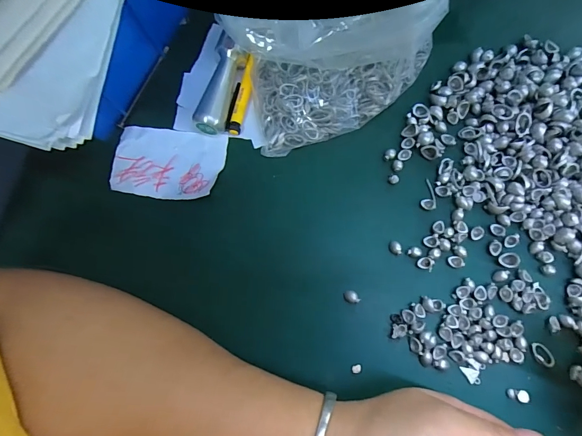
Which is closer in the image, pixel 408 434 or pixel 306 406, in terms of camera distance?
pixel 408 434

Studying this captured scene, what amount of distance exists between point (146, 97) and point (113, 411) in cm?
21.0

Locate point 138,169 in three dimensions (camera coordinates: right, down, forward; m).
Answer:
(-0.105, -0.034, 0.249)

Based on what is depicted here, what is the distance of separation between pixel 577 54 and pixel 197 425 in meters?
0.358

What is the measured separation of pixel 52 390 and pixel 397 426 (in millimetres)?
157

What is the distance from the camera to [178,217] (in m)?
0.246

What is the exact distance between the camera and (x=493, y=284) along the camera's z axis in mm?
221

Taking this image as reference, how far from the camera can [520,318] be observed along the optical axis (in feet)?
0.710

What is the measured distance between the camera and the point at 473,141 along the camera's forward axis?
24.6cm

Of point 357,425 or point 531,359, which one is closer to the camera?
point 357,425

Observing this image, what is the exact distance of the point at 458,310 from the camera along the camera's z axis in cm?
21.9

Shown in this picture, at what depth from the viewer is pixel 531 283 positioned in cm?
22.1

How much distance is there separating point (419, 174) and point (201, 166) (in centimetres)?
15.6

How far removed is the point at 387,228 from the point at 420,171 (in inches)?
1.94

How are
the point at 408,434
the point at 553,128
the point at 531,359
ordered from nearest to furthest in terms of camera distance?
the point at 408,434, the point at 531,359, the point at 553,128

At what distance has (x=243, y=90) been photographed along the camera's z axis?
258 millimetres

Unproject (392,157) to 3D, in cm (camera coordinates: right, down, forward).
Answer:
(7.4, -4.3, 24.6)

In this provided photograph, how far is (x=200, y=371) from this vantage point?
0.577ft

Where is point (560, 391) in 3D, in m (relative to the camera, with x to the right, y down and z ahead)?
(0.169, 0.109, 0.206)

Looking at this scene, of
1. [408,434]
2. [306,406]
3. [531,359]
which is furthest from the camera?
[531,359]

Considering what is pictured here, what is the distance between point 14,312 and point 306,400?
0.143 m

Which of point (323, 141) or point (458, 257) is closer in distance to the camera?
point (458, 257)

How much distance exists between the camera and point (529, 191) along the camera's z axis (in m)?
0.231
